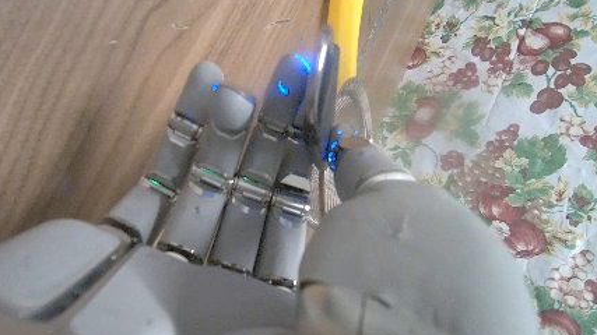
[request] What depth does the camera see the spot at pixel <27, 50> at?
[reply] 125 mm
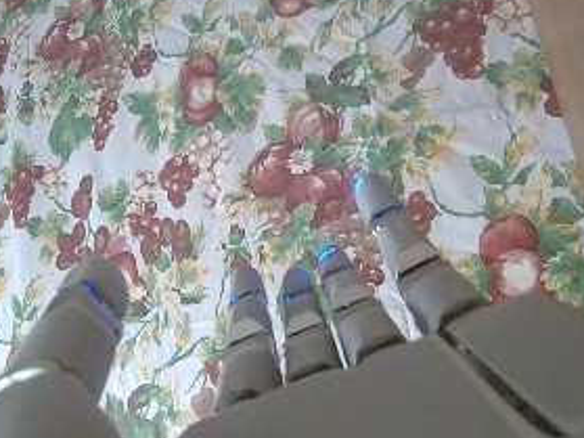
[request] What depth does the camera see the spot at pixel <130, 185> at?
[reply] 609 mm
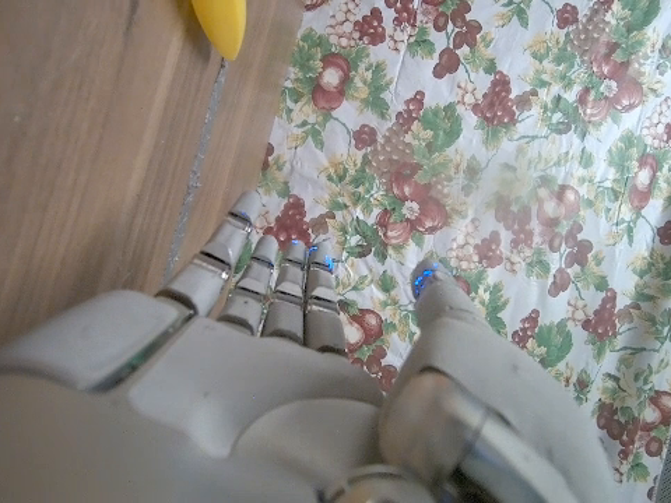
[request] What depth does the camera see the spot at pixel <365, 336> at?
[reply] 544 mm
